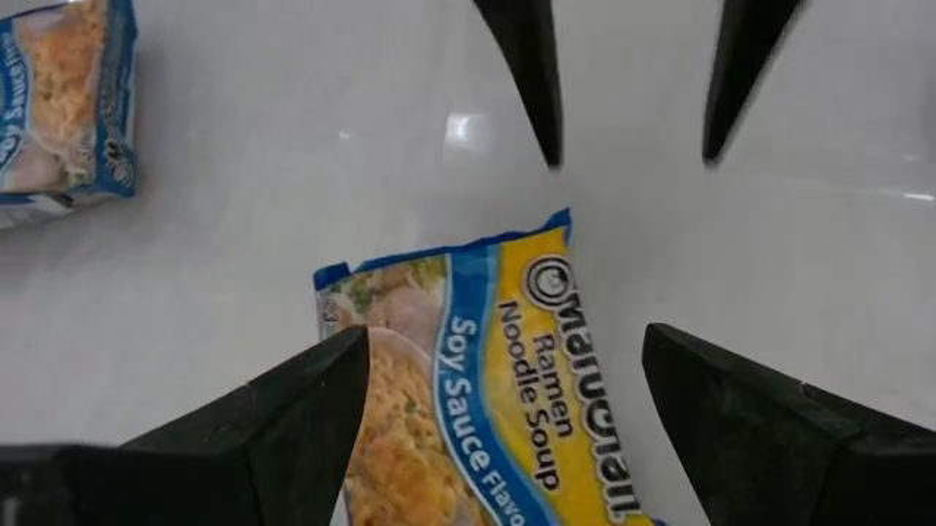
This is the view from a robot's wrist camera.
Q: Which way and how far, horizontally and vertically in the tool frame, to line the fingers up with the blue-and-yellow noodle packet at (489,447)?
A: It's 0.4 cm left and 6.4 cm down.
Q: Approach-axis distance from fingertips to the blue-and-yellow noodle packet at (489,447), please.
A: I'd say 4.1 cm.
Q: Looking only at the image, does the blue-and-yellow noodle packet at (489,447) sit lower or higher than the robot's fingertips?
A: The blue-and-yellow noodle packet at (489,447) is lower in the image.
